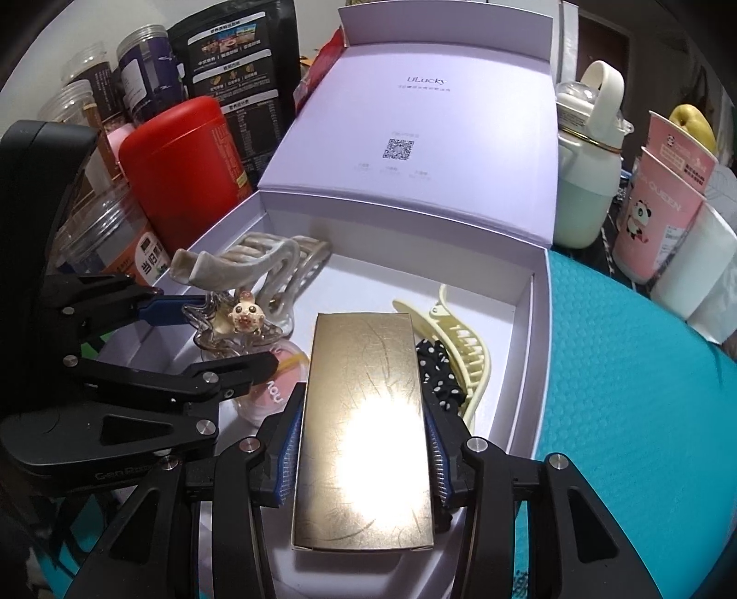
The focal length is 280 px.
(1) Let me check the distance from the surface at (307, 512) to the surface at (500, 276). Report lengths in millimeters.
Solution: 169 mm.
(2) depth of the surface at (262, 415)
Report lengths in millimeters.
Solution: 141 mm.
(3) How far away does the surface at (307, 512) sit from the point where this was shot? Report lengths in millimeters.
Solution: 73 mm.
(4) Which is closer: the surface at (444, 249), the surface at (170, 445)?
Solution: The surface at (170, 445).
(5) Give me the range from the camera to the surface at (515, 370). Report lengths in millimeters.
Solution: 134 mm.
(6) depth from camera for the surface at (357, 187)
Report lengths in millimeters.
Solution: 178 mm.
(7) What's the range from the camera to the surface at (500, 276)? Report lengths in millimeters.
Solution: 169 mm.
